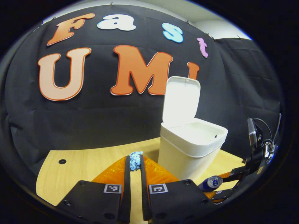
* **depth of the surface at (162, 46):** 20 in
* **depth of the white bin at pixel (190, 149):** 10 in
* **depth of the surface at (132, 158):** 5 in
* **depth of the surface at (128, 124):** 22 in
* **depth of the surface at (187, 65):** 25 in
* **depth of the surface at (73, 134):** 17 in
